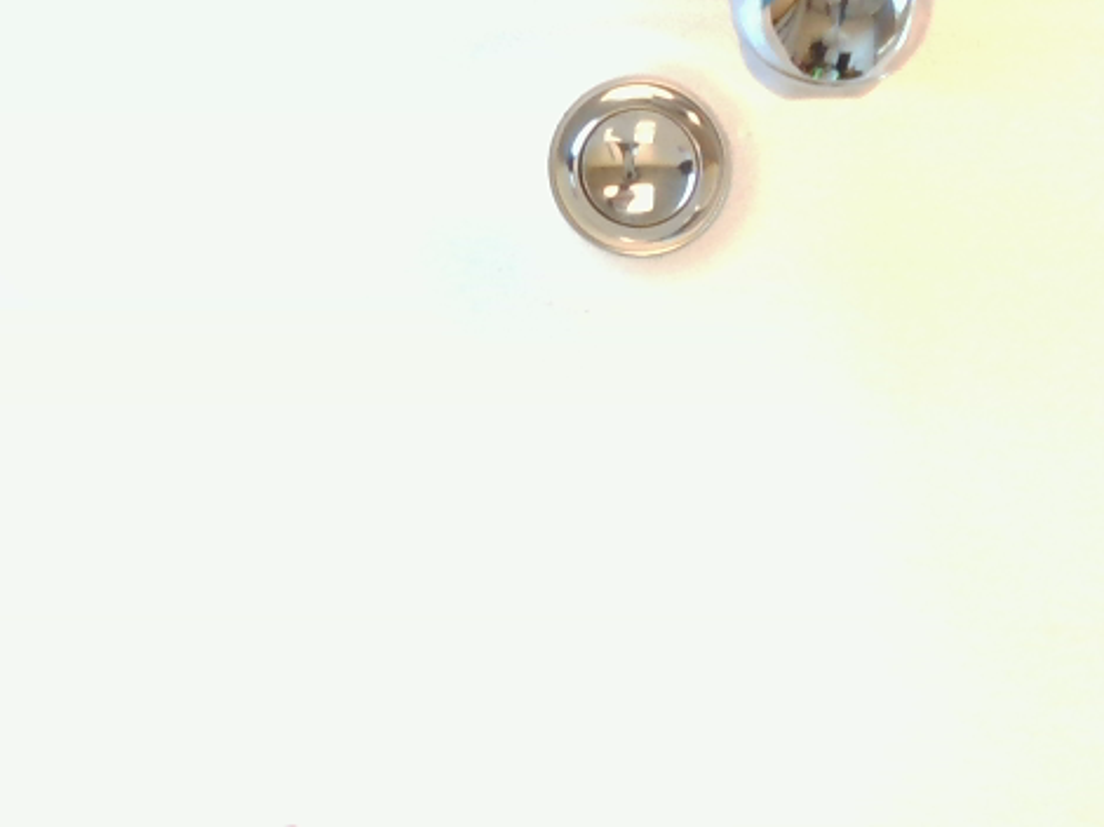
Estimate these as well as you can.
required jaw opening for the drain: 49 mm.
